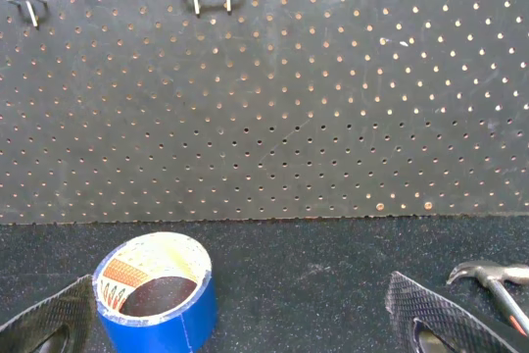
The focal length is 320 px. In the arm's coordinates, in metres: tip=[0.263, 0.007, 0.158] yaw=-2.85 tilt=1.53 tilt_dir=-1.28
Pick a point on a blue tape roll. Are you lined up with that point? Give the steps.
Blue tape roll: pixel (157, 288)
Going straight down, the gripper lands: below the picture
Gap right in the picture ≈ -0.087 m
Gap up in the picture ≈ 0.130 m
Picture right, in the arm's axes = (cos(yaw), sin(yaw)) = (cos(-2.85), sin(-2.85)) = (-0.958, -0.287)
Picture up, in the arm's axes = (-sin(yaw), cos(yaw)) = (0.287, -0.958)
Move = gap right * picture right + gap up * picture up = -0.087 * (-0.958, -0.287) + 0.130 * (0.287, -0.958) = (0.121, -0.100) m
Goal = tip + move = (0.263, 0.007) + (0.121, -0.100) = (0.384, -0.093) m
Length of the move = sqrt(0.121^2 + (-0.100)^2) = 0.157 m
Lined up (within 0.02 m)? 0.157 >= 0.02, so no
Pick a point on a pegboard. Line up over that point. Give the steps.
Pegboard: pixel (271, 108)
Going straight down, the gripper lands: below the picture
Gap right in the picture ≈ 0.025 m
Gap up in the picture ≈ 0.240 m
Picture right, in the arm's axes = (cos(yaw), sin(yaw)) = (cos(-2.85), sin(-2.85)) = (-0.958, -0.287)
Picture up, in the arm's axes = (-sin(yaw), cos(yaw)) = (0.287, -0.958)
Move = gap right * picture right + gap up * picture up = 0.025 * (-0.958, -0.287) + 0.240 * (0.287, -0.958) = (0.045, -0.237) m
Goal = tip + move = (0.263, 0.007) + (0.045, -0.237) = (0.308, -0.230) m
Length of the move = sqrt(0.045^2 + (-0.237)^2) = 0.241 m
Lined up to begin with (within 0.02 m)? 0.241 >= 0.02, so no
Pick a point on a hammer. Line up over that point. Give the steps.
Hammer: pixel (492, 277)
Going straight down, the gripper lands: below the picture
Gap right in the picture ≈ 0.198 m
Gap up in the picture ≈ 0.119 m
Picture right, in the arm's axes = (cos(yaw), sin(yaw)) = (cos(-2.85), sin(-2.85)) = (-0.958, -0.287)
Picture up, in the arm's axes = (-sin(yaw), cos(yaw)) = (0.287, -0.958)
Move = gap right * picture right + gap up * picture up = 0.198 * (-0.958, -0.287) + 0.119 * (0.287, -0.958) = (-0.156, -0.171) m
Goal = tip + move = (0.263, 0.007) + (-0.156, -0.171) = (0.107, -0.164) m
Length of the move = sqrt((-0.156)^2 + (-0.171)^2) = 0.231 m
Lined up to begin with (within 0.02 m)? 0.231 >= 0.02, so no
